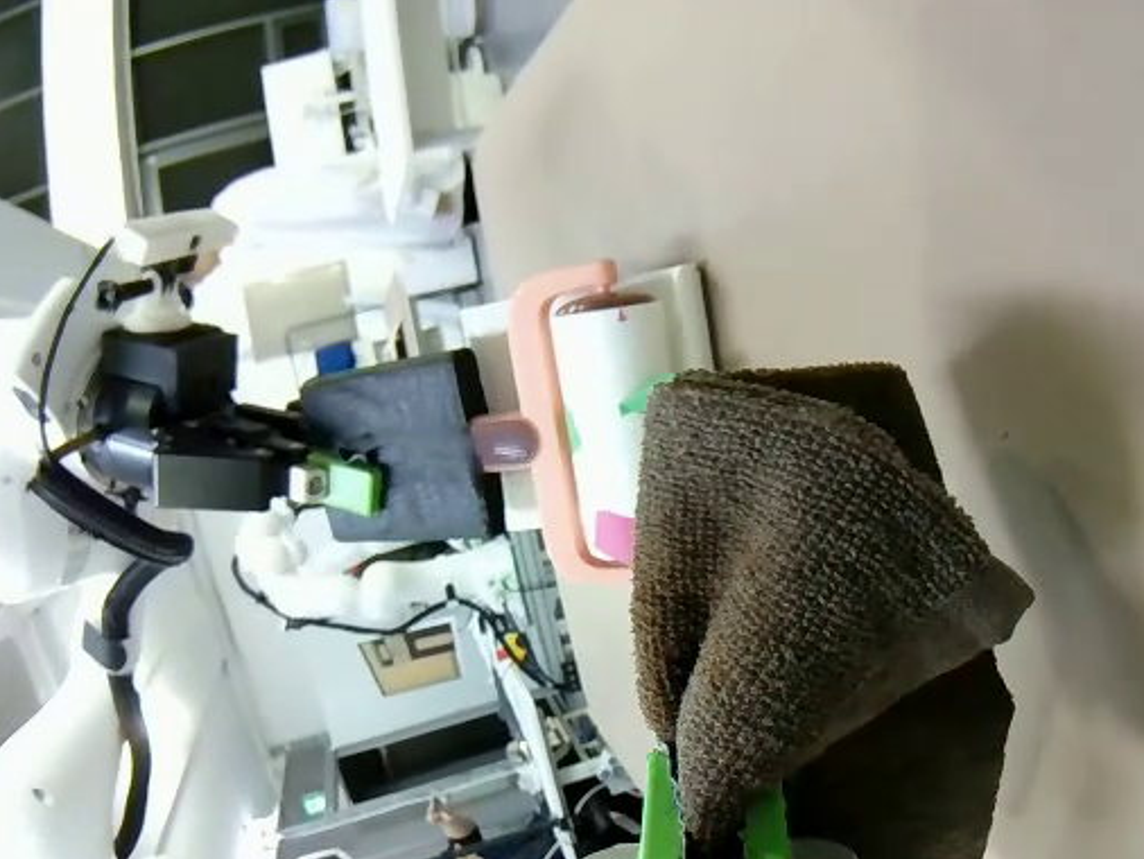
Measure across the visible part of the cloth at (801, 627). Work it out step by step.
True span ≈ 6.8 cm
Endpoints: (634, 627), (1014, 627)
Span in pixels = 1014 − 634 = 380 px
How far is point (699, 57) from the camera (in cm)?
27.7
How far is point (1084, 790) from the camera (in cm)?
19.4
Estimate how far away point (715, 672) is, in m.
0.132
